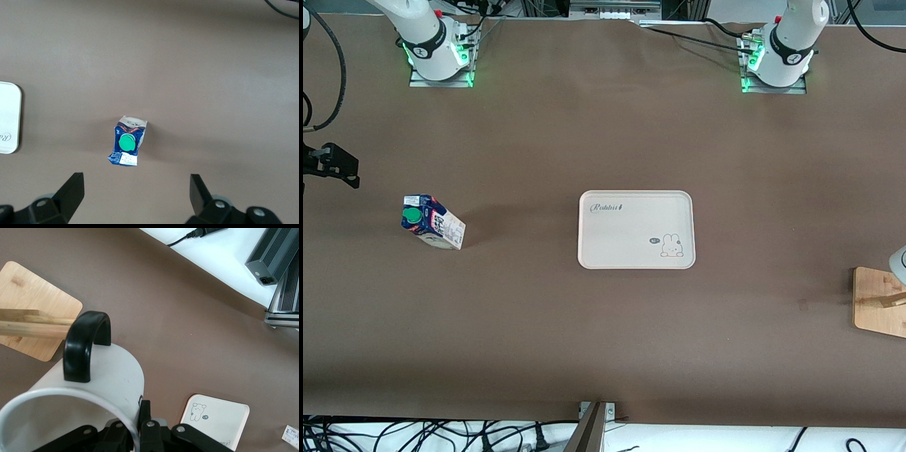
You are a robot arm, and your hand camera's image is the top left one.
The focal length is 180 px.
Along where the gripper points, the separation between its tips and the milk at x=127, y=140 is 7.2 inches.
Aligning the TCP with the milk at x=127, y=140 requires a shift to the left.
